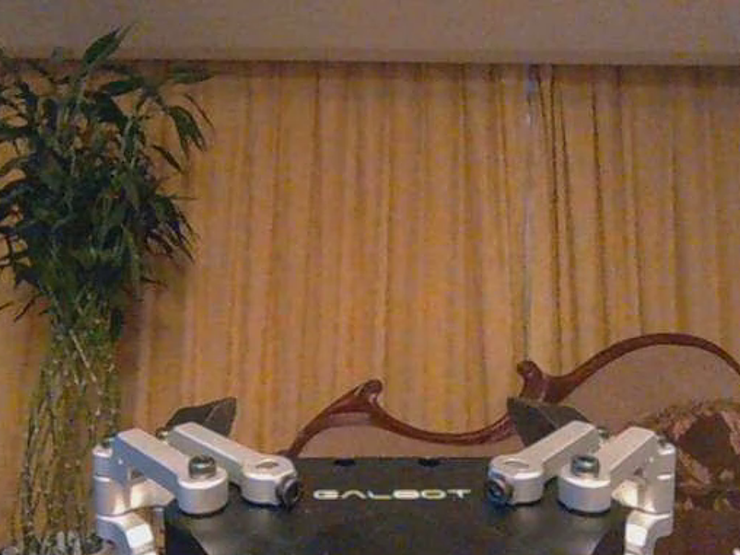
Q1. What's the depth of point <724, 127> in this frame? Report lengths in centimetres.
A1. Estimated at 274.8cm.

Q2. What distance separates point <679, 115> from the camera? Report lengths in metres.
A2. Its depth is about 2.749m.

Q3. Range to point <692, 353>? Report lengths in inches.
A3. Depth: 81.8in.

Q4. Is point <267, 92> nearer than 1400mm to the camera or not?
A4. No.

